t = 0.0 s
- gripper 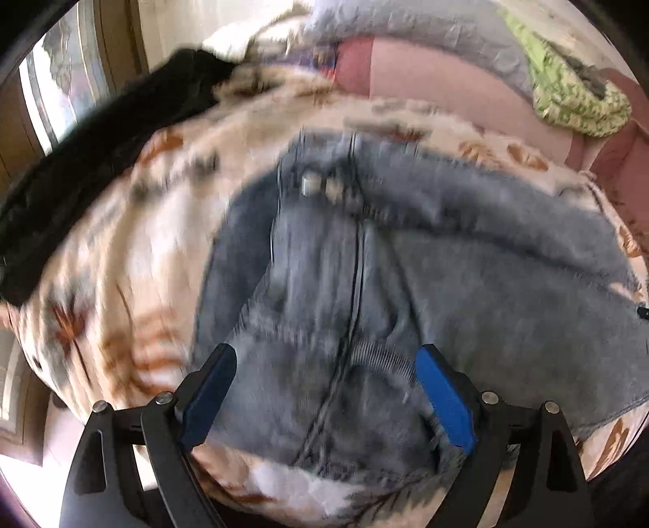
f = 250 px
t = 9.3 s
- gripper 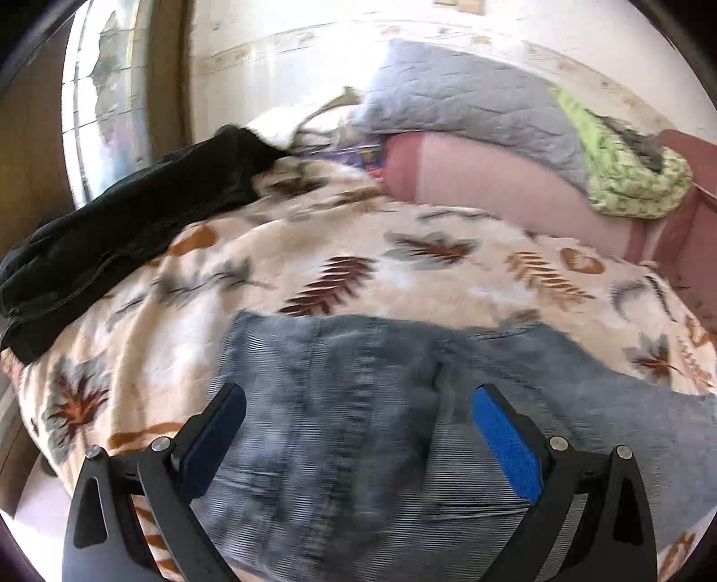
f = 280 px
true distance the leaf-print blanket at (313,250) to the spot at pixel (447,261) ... 18.0 centimetres.
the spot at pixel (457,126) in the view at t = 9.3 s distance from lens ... 50.7 centimetres.
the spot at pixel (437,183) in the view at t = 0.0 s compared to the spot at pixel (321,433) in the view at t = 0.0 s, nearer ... The spot at pixel (321,433) in the view at t = 0.0 s.
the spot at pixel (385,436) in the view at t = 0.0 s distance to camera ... 10.3 centimetres.
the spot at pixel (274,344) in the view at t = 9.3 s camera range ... 16.5 centimetres.
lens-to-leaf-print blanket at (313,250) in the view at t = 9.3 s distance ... 34.8 centimetres.
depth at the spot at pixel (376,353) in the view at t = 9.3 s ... 16.4 centimetres.
